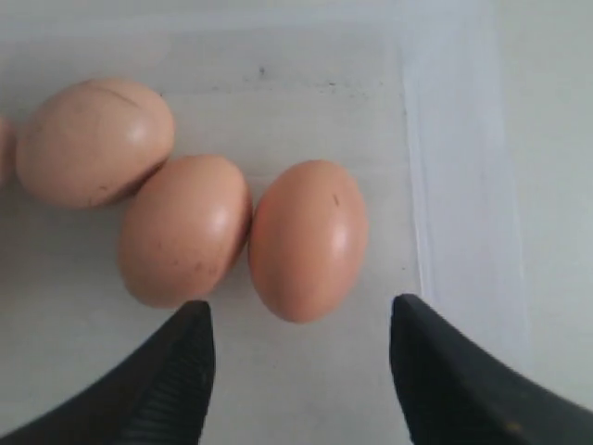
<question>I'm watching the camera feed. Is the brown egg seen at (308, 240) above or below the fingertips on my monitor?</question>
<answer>above</answer>
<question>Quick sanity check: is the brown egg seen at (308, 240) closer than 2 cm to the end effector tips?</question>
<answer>no</answer>
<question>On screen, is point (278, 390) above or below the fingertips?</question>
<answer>below</answer>
